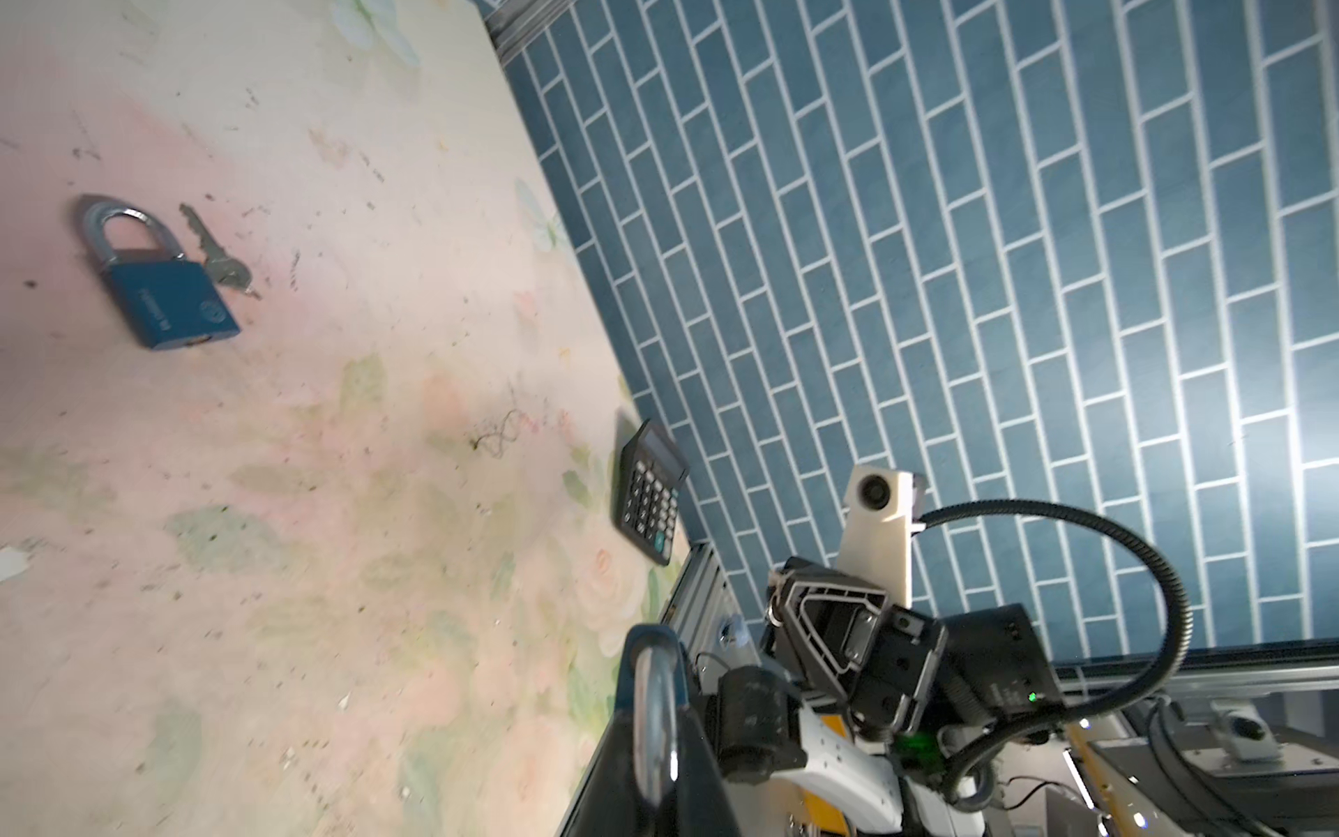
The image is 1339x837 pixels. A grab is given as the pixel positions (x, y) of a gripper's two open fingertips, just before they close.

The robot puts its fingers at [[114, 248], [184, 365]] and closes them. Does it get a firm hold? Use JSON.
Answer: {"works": true}

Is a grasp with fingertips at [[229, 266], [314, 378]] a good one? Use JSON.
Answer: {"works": false, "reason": "misses"}

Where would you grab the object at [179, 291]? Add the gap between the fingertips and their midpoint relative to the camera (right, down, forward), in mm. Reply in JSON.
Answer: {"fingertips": [[126, 239], [209, 369]], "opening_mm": 61, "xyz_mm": [-233, -69, 227]}

